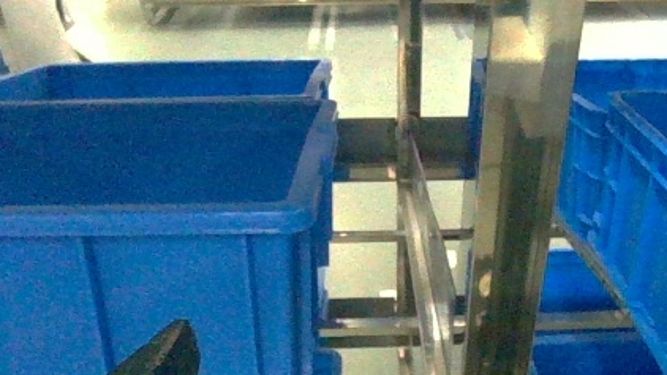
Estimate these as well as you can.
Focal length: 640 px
sideways offset the blue box near (57, 230) vs gripper
Options: right 210mm | left 210mm
-> left 210mm
Tool tip moves 300mm along its heading. Still short of the blue box near (57, 230) afterwards?
Options: Yes | No
-> No
